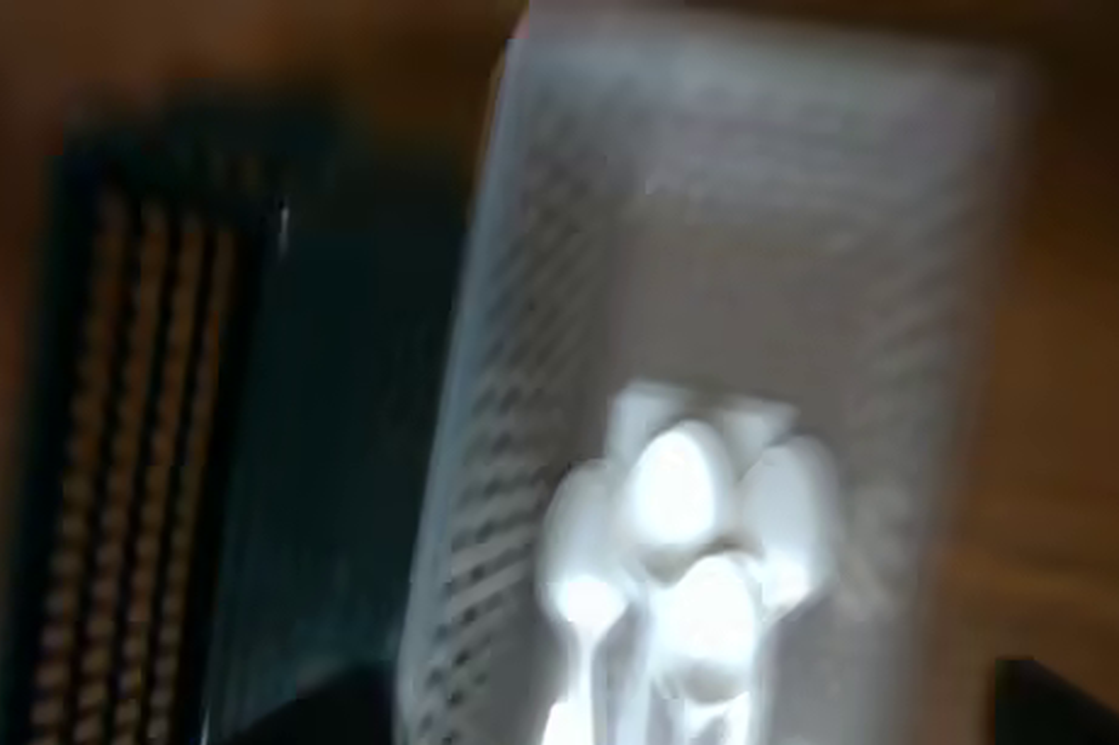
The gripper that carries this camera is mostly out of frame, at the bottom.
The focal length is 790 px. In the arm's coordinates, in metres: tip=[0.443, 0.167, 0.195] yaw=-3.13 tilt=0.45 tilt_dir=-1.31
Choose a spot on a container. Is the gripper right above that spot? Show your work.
Container: pixel (515, 365)
Going straight down, the gripper lands at: (744, 534)
Gap right in the image: about -0.076 m
Gap up in the image: about 0.059 m
Image right, in the arm's axes = (cos(yaw), sin(yaw)) = (cos(-3.13), sin(-3.13)) = (-1.000, -0.012)
Image up, in the arm's axes = (-sin(yaw), cos(yaw)) = (0.012, -1.000)
Move = gap right * image right + gap up * image up = -0.076 * (-1.000, -0.012) + 0.059 * (0.012, -1.000) = (0.077, -0.058) m
Goal = tip + move = (0.443, 0.167) + (0.077, -0.058) = (0.520, 0.109) m
Length of the move = sqrt(0.077^2 + (-0.058)^2) = 0.096 m
Lined up (within 0.02 m)? 0.096 >= 0.02, so no
